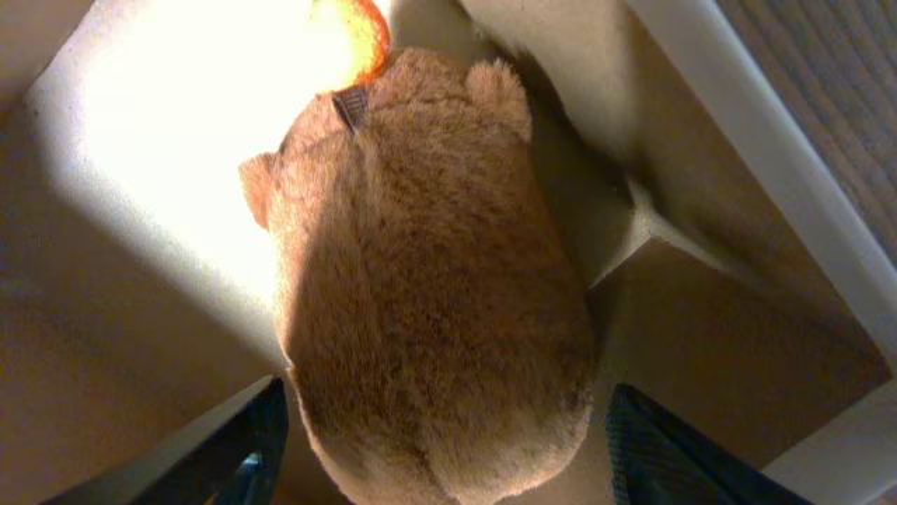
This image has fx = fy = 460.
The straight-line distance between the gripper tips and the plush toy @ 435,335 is 1.0 inches.
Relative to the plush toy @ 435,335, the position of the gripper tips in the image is lower.
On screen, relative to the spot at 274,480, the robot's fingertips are higher.
